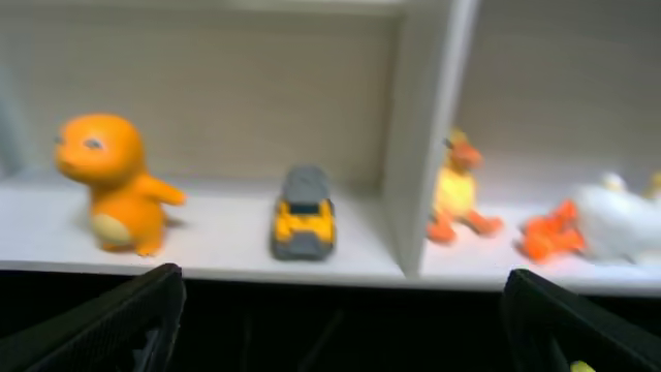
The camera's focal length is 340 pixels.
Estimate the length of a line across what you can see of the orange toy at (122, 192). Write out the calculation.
Physical span ≈ 13.3 cm
Endpoints: (70, 122), (160, 244)
Span in pixels = √((160 − 70)² + (244 − 122)²) = 152 px
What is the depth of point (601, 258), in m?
0.330
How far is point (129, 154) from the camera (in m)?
0.285
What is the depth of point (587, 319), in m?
0.066
